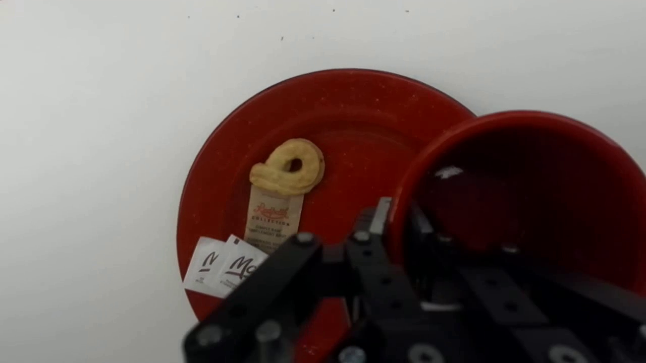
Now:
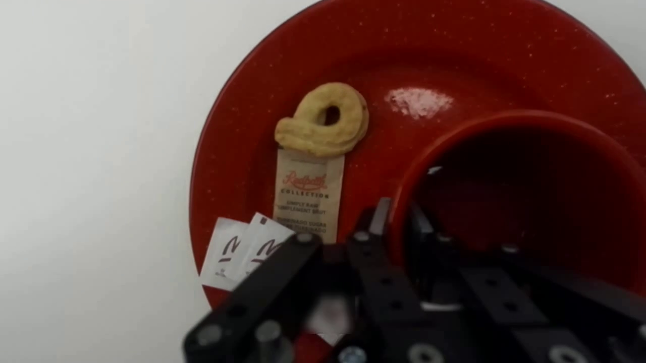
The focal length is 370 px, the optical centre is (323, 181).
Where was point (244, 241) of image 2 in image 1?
[220, 256]
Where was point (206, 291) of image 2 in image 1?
[188, 294]
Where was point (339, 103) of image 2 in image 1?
[302, 157]
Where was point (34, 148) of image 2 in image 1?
[39, 161]
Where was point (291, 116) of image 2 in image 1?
[264, 162]
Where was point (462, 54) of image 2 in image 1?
[397, 129]
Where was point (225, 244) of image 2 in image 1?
[205, 257]
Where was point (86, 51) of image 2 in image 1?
[90, 84]
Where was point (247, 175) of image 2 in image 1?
[225, 205]
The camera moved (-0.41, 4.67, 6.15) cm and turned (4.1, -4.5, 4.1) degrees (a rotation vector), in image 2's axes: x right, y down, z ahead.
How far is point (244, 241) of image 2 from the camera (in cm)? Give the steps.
Same point in image 1: (220, 256)
Lens distortion: small
With the camera's turn undone = (220, 256) rotated by (-4.1, 4.5, -4.1) degrees = (256, 289)
Parallax in y = 289 - 241 = 48 px
Pixels from centre = 289 - 181 = 108 px
Depth = (focal length * move down - pixels from centre * move ahead) / parallax = (370 * 4.67 - 108 * 6.15) / 48 = (1727.9 - 664.2) / 48 = 1063.7 / 48 = 22.2 cm
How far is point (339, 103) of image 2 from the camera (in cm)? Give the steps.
Same point in image 1: (302, 157)
Lens distortion: small
With the camera's turn undone = (302, 157) rotated by (-4.1, 4.5, -4.1) degrees = (330, 184)
Parallax in y = 184 - 103 = 81 px
Pixels from centre = 184 - 181 = 3 px
Depth = (focal length * move down - pixels from centre * move ahead) / parallax = (370 * 4.67 - 3 * 6.15) / 81 = (1727.9 - 18.45) / 81 = 1709.45 / 81 = 21.1 cm
